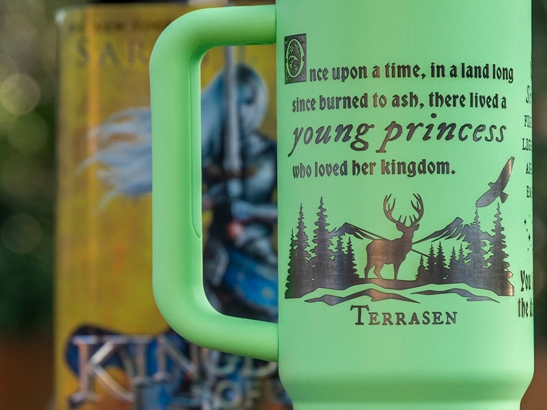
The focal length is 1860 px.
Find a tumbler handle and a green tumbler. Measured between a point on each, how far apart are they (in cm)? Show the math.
Tumbler handle: pixel (189, 177), depth ≈ 71.7 cm
Green tumbler: pixel (383, 243), depth ≈ 68.1 cm
Difference across the image ≈ 7.9 cm
Depth difference = 71.7 - 68.1 = 3.6 cm
Distance = √(difference across the image² + depth difference²) = √(7.9² + 3.6²) = 8.7 cm
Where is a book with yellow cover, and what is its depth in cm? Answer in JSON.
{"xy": [108, 276], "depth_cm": 94.7}
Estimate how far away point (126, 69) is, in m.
0.954
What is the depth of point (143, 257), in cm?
94.8
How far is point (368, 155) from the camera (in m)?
0.686
